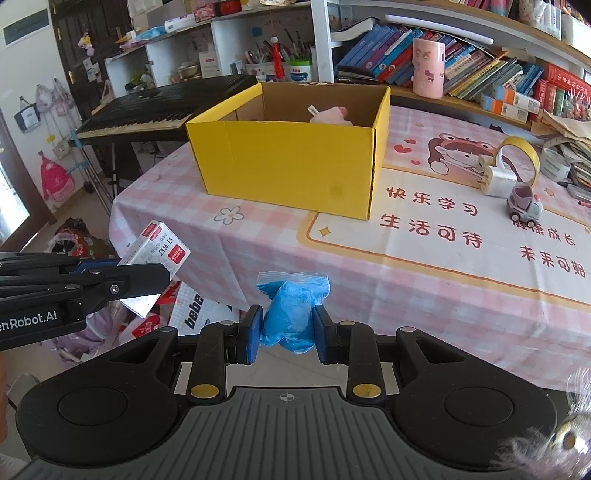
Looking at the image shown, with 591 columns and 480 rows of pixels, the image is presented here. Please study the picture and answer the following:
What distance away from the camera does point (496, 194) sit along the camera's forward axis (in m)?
0.322

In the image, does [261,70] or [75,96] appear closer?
[261,70]

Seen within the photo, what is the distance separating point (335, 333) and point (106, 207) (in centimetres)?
135.6

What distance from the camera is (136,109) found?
840mm

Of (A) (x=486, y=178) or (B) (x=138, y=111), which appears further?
(B) (x=138, y=111)

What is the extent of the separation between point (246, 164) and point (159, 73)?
1070 millimetres

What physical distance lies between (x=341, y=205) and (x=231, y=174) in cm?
14.7

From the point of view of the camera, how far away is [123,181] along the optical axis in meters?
1.319

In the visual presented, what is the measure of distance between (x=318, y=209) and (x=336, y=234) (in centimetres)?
4.5

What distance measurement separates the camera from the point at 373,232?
0.999ft

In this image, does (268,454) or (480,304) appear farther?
(480,304)

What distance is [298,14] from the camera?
75.5 centimetres

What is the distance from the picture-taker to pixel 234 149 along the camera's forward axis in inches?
12.46

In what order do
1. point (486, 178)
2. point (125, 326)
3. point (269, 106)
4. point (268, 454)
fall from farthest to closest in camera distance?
point (125, 326)
point (269, 106)
point (486, 178)
point (268, 454)

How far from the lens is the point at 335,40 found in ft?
1.976

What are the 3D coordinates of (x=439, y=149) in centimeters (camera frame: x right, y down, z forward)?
(29.0, -18.3, 44.0)

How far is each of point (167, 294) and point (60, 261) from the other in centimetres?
88.3

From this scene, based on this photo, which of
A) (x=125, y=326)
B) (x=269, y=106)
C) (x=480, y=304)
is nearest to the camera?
(x=480, y=304)

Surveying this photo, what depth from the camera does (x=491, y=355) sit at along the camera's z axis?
254 mm

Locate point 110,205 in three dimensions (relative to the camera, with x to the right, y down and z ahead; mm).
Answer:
(-840, -195, 1124)

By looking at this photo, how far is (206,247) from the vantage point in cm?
36.8

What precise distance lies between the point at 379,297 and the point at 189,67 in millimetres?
1190

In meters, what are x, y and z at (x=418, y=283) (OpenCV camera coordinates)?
(0.131, 0.036, 0.249)
